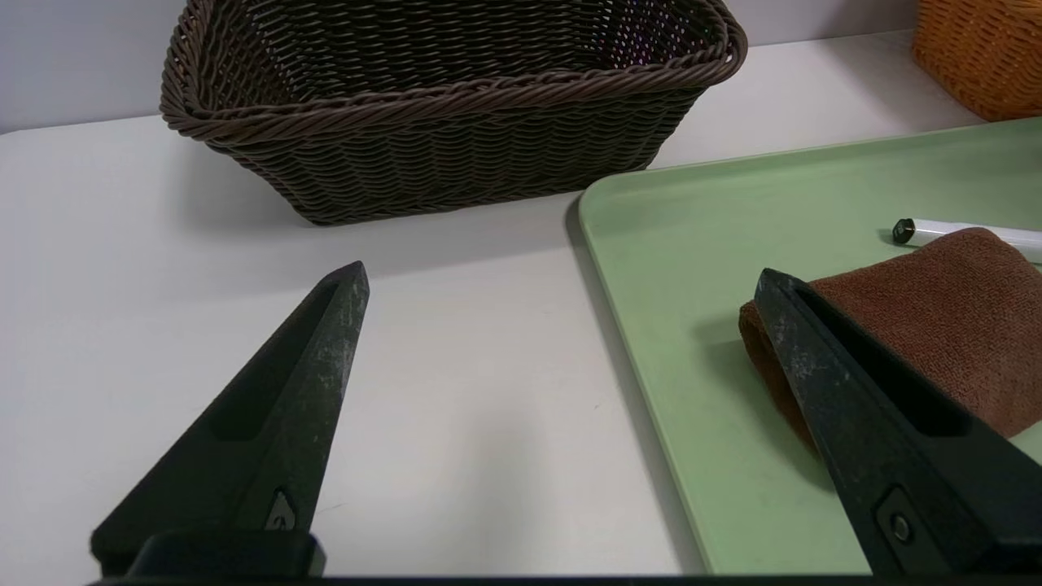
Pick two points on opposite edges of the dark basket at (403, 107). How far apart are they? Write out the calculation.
Actual size ≈ 26.7 cm
Opposite edges: (162, 112), (685, 112)
Size in pixels = 685 − 162 = 523 px
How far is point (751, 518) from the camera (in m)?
0.218
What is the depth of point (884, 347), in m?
0.088
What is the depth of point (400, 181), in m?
0.305
